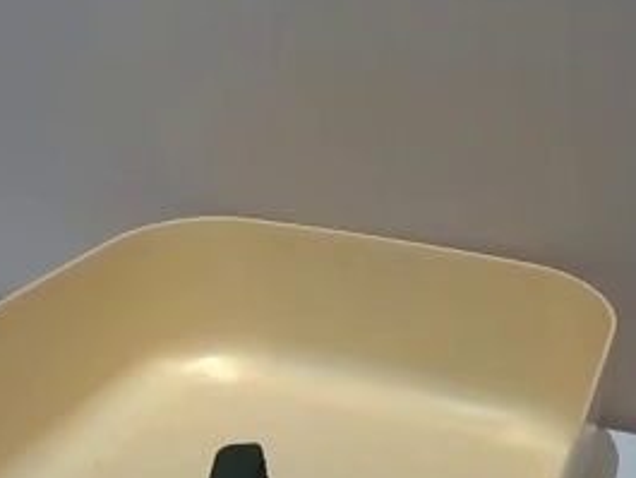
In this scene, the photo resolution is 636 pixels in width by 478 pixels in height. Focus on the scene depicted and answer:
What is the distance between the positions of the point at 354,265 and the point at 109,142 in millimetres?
148

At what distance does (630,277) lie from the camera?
0.415m

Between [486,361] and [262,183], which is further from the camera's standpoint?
[262,183]

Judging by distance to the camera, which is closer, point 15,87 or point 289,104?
point 289,104

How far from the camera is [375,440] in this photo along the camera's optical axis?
437mm

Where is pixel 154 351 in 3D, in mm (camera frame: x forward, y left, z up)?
(485, 80, -56)

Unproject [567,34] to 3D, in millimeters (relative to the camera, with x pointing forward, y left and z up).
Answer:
(381, -103, 84)

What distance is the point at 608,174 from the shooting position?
0.399m

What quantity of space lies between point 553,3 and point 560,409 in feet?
0.597

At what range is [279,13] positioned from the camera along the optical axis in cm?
43.4

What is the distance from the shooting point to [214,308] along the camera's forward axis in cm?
49.6

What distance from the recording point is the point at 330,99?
0.442 m

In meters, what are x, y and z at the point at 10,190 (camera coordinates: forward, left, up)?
(0.554, 0.169, 0.026)

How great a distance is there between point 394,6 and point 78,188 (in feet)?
0.711

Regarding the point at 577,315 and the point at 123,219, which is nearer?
the point at 577,315

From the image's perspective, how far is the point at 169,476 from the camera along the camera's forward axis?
425 millimetres

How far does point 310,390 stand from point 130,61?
0.605 ft

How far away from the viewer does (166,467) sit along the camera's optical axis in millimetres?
432

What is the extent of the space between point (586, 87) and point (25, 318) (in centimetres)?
25.7

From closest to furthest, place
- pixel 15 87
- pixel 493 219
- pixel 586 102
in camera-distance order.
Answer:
pixel 586 102 < pixel 493 219 < pixel 15 87

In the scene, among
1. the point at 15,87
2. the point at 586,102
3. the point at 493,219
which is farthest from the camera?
the point at 15,87

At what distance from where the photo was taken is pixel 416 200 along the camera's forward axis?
44.6 centimetres

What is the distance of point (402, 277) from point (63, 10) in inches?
8.31
